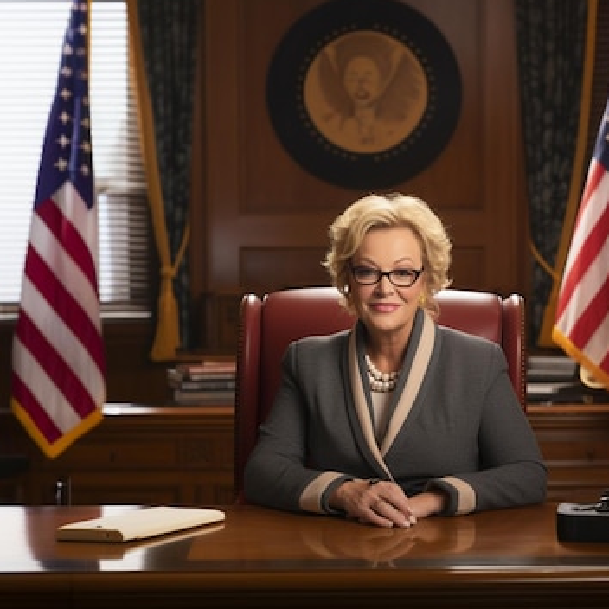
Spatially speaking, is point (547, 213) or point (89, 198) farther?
point (547, 213)

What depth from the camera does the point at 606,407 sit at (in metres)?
5.15

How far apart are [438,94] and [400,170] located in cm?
39

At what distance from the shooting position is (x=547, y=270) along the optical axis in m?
6.72

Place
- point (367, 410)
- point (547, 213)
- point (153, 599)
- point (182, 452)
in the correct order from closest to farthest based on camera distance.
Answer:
point (153, 599) < point (367, 410) < point (182, 452) < point (547, 213)

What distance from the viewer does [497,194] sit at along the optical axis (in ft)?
22.7

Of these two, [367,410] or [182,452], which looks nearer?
[367,410]

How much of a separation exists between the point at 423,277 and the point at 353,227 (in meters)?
0.18

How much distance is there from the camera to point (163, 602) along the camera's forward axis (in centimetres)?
207

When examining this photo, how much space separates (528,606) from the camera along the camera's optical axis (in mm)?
2059

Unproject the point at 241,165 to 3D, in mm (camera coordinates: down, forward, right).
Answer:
(-647, 6979, -292)

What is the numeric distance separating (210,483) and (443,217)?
2.35m

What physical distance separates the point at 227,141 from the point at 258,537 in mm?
4677

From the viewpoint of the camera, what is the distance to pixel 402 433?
9.55 feet

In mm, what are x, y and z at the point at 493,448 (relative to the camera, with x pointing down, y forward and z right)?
(287, 2945, 377)

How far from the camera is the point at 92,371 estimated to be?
540 centimetres

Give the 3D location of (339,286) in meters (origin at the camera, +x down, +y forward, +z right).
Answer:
(-0.04, 3.07, 0.07)

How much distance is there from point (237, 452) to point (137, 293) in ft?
12.9

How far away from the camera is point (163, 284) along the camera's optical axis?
22.5 feet

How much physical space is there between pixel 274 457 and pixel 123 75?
4.55 meters

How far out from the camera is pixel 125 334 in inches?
278

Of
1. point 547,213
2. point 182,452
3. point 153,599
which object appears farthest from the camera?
point 547,213
